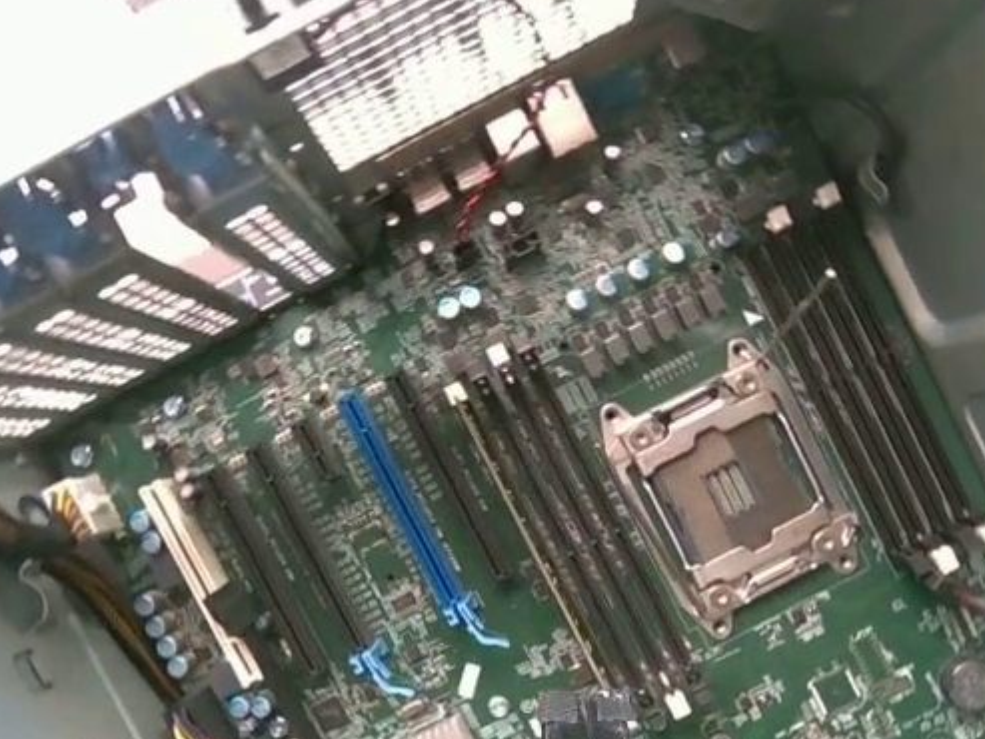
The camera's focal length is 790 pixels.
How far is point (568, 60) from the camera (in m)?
0.269
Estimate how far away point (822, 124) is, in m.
0.300
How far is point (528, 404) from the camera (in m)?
0.307
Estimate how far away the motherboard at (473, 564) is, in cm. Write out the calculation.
Physical size ≈ 30.6 cm
Edge pixels: (219, 690), (914, 346)
Size in the image = √((914 − 219)² + (690 − 346)²) = 775 px
Distance = focal length × physical size / size in the image = 790 × 30.6 / 775 = 31.2 cm
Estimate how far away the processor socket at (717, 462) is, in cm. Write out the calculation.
Physical size ≈ 8.3 cm
Edge pixels: (683, 395), (780, 585)
Size in the image = √((780 − 683)² + (585 − 395)²) = 213 px
Distance = focal length × physical size / size in the image = 790 × 8.3 / 213 = 30.8 cm
